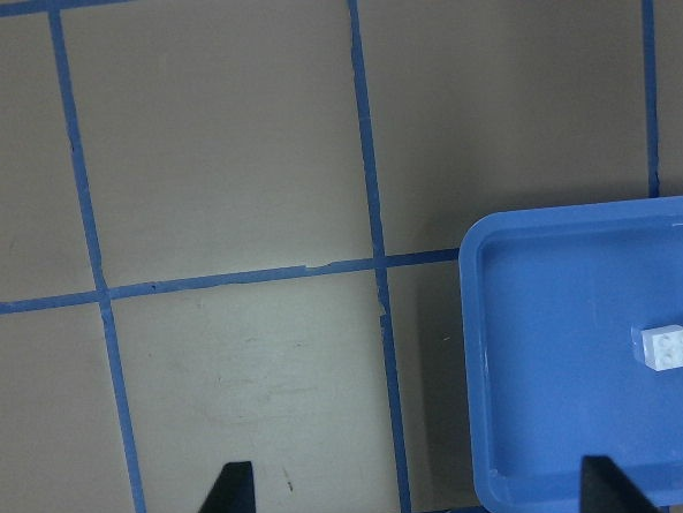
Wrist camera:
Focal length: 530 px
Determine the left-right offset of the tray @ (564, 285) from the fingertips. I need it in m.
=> 0.154 metres to the right to line up with the tray @ (564, 285).
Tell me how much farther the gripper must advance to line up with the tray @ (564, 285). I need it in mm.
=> Approximately 311 millimetres.
